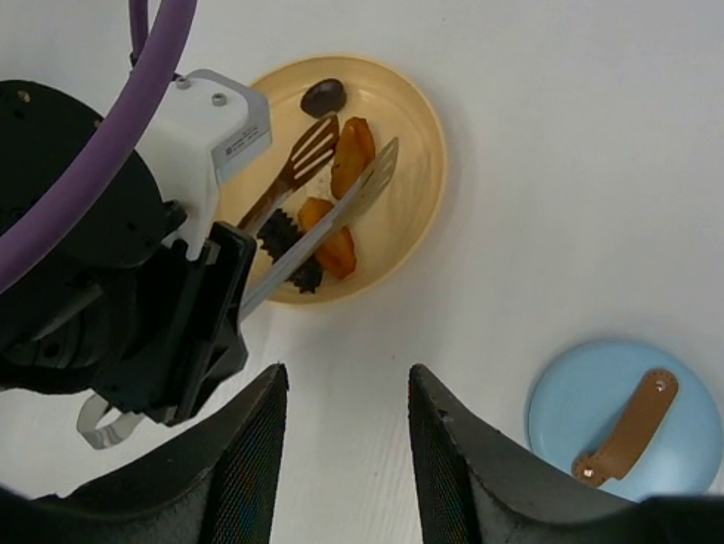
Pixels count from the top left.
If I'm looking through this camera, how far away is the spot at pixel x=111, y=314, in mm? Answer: Roughly 225 mm
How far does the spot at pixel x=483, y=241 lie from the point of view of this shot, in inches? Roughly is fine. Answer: Roughly 16 in
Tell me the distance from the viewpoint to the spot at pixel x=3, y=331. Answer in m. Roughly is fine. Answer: Roughly 0.16 m
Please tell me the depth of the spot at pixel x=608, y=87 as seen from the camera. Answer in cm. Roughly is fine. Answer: Roughly 41 cm
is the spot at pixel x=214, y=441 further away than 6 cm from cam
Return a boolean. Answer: True
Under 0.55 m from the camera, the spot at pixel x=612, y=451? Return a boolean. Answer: True
